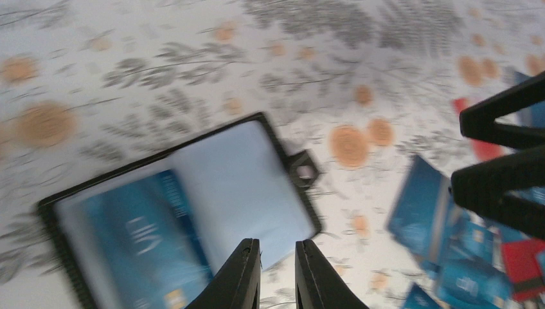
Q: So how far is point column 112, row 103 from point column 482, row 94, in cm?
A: 39.1
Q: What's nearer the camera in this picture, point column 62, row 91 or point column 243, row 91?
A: point column 62, row 91
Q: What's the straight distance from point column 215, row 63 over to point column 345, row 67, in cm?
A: 12.3
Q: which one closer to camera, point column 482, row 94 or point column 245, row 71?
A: point column 245, row 71
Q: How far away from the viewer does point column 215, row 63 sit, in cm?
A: 21.7
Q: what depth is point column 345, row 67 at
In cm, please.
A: 26.4
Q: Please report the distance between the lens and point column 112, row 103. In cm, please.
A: 18.4
